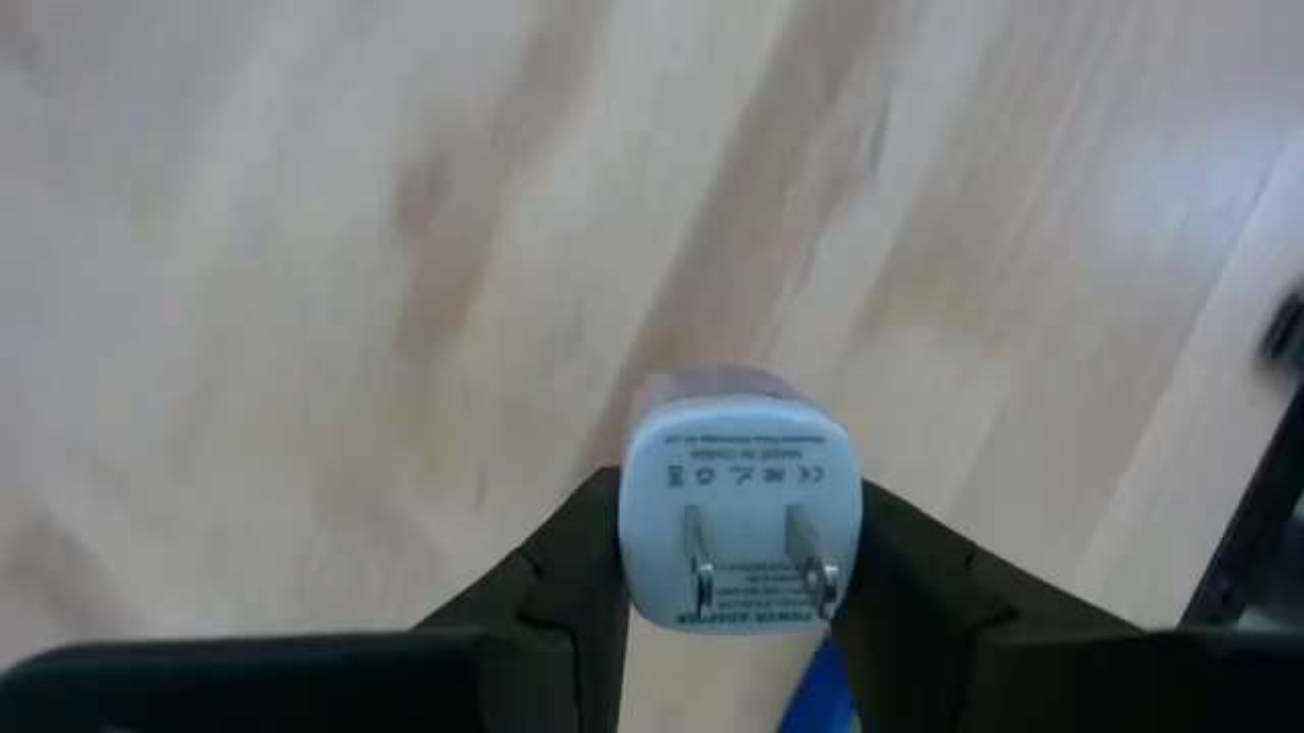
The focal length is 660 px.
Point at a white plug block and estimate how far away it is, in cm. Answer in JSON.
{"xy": [740, 475], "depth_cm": 7.8}
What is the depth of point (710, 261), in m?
0.145
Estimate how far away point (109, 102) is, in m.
0.116
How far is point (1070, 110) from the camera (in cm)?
16.1
